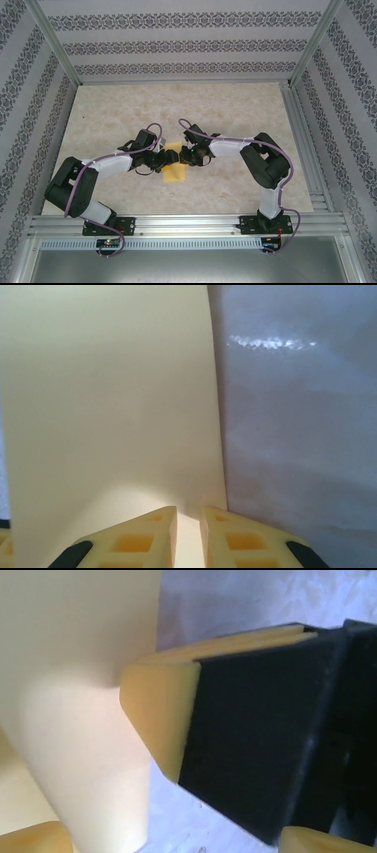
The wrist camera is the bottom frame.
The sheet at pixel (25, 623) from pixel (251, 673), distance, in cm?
roughly 6.3 cm
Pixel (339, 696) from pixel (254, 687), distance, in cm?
roughly 1.9 cm
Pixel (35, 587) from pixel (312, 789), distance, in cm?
roughly 9.0 cm
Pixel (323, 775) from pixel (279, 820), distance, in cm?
roughly 1.6 cm
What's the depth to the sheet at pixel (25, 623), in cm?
roughly 9.8 cm
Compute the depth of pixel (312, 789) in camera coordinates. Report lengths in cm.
roughly 8.9 cm
